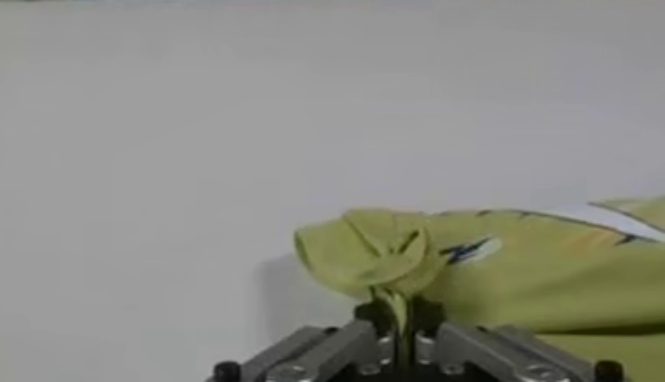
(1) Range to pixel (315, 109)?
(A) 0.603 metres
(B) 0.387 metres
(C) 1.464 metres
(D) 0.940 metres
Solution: (B) 0.387 metres
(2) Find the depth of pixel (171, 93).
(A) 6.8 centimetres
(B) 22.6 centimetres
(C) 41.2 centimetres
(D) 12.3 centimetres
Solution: (C) 41.2 centimetres
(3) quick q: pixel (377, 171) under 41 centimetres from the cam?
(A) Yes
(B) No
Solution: (A) Yes
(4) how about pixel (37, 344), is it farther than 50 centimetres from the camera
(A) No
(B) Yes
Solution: (A) No
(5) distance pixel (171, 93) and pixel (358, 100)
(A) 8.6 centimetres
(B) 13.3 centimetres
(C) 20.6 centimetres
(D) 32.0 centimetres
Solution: (B) 13.3 centimetres
